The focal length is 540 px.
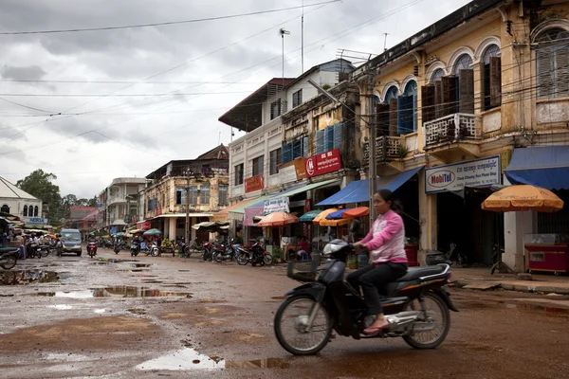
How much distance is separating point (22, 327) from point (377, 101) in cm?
1972

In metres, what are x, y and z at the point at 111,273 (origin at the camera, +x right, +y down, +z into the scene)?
(-6.05, 2.93, 18.81)

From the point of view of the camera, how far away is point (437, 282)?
597 cm

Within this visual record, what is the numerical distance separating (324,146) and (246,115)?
1388cm

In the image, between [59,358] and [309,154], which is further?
[309,154]

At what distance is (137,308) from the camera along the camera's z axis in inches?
367

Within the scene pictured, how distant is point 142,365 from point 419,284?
2.98 metres

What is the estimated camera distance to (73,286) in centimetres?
1341

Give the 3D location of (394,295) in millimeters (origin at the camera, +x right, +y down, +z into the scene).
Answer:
(1178, 1137, 5789)

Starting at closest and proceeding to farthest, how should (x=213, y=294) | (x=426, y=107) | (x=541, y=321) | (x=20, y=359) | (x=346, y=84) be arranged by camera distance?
(x=20, y=359) < (x=541, y=321) < (x=213, y=294) < (x=426, y=107) < (x=346, y=84)

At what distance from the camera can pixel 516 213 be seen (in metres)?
16.6

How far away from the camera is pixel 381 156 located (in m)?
21.8

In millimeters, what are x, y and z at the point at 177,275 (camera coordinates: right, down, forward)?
(-3622, 2914, 18281)

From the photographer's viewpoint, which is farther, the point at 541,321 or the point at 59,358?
the point at 541,321

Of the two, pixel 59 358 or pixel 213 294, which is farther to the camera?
pixel 213 294

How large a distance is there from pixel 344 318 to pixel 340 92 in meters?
21.7

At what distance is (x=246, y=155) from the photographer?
40.4 metres

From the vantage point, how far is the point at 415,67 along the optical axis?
70.3 feet

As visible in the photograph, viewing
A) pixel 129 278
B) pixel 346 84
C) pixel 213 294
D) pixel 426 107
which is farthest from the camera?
pixel 346 84

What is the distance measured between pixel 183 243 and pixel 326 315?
121 ft

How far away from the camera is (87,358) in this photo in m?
5.35

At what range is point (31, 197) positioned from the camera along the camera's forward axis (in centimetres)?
7325

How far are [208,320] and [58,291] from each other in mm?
5854
